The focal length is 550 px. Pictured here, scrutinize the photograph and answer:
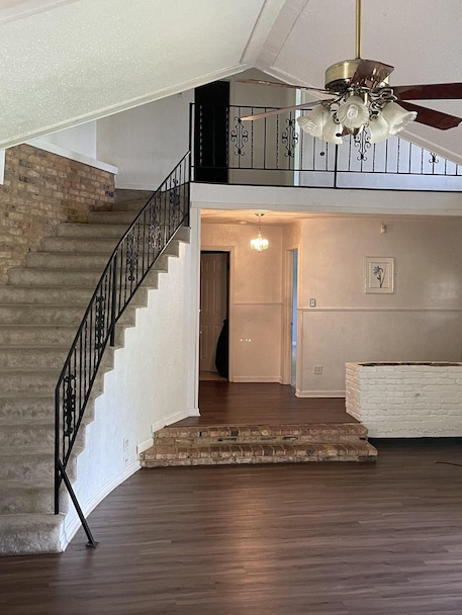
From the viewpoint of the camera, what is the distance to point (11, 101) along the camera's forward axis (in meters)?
3.77

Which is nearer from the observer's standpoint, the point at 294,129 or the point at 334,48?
the point at 334,48

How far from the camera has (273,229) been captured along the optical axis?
9.62 meters

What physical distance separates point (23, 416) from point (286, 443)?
2961 mm

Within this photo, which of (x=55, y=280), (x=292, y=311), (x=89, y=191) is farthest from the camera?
(x=292, y=311)

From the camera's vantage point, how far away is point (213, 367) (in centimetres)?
1073

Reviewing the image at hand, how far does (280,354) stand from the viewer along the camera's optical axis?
9688 mm

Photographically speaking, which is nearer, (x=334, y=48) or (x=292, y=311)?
(x=334, y=48)

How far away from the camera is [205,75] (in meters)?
5.34

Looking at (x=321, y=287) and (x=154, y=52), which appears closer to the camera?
(x=154, y=52)

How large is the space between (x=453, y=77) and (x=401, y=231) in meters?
4.57

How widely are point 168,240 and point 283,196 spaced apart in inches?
67.3

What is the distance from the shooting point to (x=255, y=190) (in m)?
7.09

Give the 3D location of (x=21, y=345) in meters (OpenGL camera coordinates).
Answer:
(-2.04, -0.36, -5.51)

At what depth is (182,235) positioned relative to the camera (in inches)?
271

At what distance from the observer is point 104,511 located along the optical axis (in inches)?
191

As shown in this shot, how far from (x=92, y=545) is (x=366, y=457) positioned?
10.7 ft

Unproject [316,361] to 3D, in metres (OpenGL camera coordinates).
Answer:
(1.34, -0.84, -8.56)

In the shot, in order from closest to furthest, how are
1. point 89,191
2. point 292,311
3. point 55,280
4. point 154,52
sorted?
point 154,52, point 55,280, point 89,191, point 292,311

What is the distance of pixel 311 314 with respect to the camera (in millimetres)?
8532

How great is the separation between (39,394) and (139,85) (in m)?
2.80

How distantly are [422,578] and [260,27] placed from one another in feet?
14.6

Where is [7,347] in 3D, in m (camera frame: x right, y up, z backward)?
(-2.13, -0.38, -5.39)
